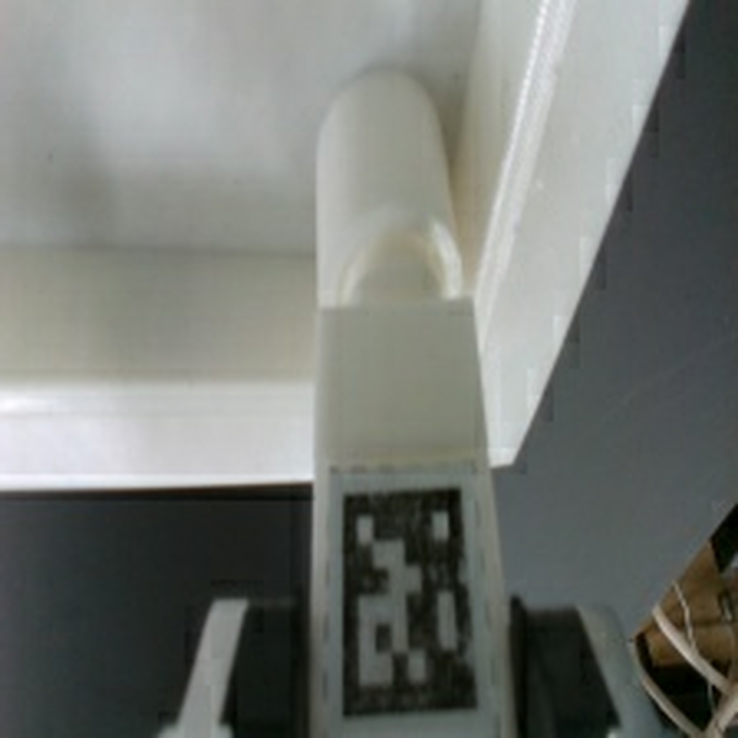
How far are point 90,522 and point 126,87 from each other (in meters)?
0.129

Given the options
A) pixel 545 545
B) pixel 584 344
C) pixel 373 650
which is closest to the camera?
pixel 373 650

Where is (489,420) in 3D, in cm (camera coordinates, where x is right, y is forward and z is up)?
(3.2, 14.7, -0.9)

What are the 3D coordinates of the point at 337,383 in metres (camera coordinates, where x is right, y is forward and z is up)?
(-0.006, 0.082, -0.002)

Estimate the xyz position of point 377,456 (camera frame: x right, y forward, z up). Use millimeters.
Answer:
(0, 79, -8)

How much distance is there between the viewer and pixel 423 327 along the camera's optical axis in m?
0.084

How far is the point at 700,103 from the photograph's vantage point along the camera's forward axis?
138 mm

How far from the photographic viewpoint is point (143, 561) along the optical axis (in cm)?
22.8

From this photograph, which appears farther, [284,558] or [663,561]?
[663,561]

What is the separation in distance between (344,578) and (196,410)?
7.0 centimetres

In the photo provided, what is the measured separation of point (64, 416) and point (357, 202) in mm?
79

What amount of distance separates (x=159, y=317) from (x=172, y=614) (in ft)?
0.493

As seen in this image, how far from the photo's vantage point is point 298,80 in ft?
0.393

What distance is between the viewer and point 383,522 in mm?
77

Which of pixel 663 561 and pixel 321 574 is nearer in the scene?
pixel 321 574

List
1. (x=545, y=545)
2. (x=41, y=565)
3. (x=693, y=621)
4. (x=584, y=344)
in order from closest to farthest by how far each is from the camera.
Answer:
(x=584, y=344), (x=41, y=565), (x=545, y=545), (x=693, y=621)

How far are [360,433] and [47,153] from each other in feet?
0.303

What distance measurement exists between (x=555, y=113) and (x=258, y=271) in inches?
3.11

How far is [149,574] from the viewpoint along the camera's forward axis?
0.768 ft

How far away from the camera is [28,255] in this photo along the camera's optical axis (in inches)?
5.26

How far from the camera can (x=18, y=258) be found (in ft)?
0.436

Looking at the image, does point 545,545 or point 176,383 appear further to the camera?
point 545,545

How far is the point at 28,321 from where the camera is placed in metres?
0.127
